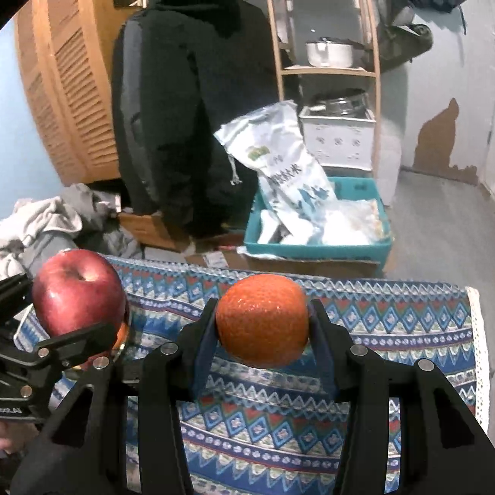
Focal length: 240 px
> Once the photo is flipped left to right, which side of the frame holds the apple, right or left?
right
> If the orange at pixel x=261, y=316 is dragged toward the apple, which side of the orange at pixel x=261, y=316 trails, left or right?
right
